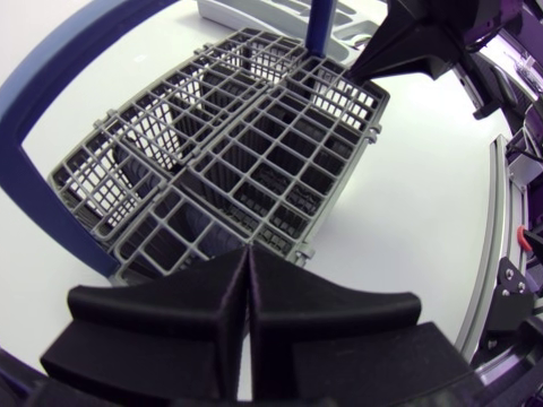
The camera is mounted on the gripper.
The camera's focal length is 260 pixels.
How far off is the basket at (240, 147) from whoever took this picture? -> 5.9 inches
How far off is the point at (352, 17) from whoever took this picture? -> 16.4 inches
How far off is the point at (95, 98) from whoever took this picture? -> 11.7 inches
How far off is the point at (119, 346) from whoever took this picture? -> 1.3 inches
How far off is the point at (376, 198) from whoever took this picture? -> 10.9 inches
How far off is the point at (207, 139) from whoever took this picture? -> 5.8 inches
